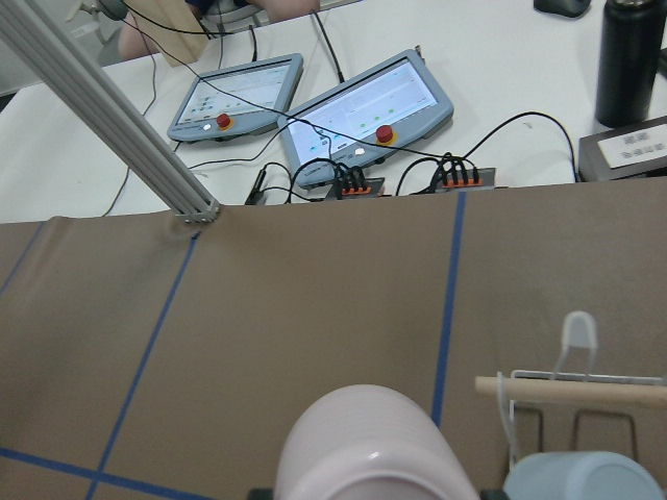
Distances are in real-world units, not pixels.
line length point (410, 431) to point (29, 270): 0.912 metres
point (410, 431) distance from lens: 0.154 metres
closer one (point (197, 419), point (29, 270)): point (197, 419)
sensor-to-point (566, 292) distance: 0.495 metres
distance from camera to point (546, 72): 0.810 metres
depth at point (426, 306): 0.543 metres
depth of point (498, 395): 0.296 metres
